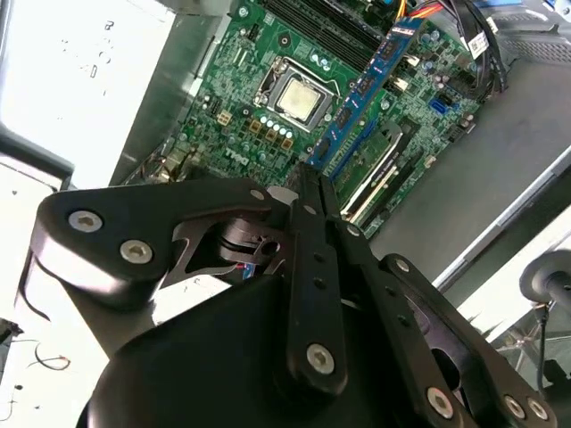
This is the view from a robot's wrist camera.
The real-world distance between the surface at (x=62, y=308) and the surface at (x=323, y=110) is approximately 0.306 m.
The camera's distance to the surface at (x=299, y=370) comes out to 0.062 m.
The image puts the surface at (x=347, y=265) at a depth of 0.110 m.
Between the surface at (x=62, y=308) and the surface at (x=398, y=69), the nearer to the camera turns out to be the surface at (x=62, y=308).
Measured from the camera, the closer of the surface at (x=40, y=65) and the surface at (x=541, y=275) is the surface at (x=40, y=65).
